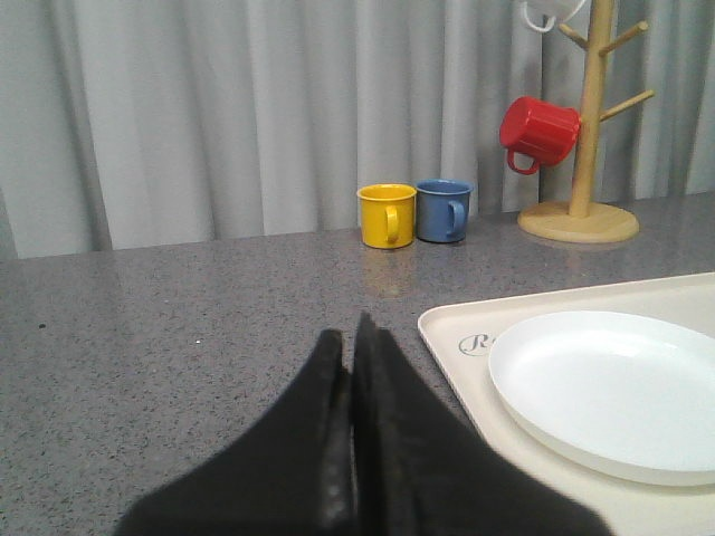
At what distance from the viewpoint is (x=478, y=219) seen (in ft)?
2.615

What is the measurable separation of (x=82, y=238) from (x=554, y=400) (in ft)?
2.007

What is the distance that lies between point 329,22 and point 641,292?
48.5 centimetres

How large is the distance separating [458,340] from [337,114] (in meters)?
0.390

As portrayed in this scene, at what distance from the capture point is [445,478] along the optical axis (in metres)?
0.065

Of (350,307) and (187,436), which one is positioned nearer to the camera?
(187,436)

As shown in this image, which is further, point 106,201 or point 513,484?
point 106,201

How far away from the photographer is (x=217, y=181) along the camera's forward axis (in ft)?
2.439

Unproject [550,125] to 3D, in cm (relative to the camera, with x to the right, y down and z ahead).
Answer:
(22.9, -14.0, 65.8)

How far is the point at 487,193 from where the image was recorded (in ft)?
2.687

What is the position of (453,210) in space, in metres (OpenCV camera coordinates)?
(0.117, -0.041, 0.679)

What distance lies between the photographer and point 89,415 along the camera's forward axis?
39.8cm

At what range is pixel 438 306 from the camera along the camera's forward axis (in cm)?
50.6

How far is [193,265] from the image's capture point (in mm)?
670

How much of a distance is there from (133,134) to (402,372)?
676mm

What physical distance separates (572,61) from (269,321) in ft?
1.870

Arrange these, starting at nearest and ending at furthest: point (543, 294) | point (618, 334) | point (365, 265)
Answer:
point (618, 334) < point (543, 294) < point (365, 265)

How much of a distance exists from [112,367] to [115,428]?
0.283ft

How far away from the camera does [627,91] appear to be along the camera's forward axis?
2.629ft

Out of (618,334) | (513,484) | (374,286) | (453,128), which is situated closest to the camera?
(513,484)

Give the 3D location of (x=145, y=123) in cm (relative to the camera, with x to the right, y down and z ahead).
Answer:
(-26.5, -14.9, 68.8)

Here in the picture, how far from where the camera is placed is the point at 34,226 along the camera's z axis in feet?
2.307

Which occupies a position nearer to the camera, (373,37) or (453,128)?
(373,37)
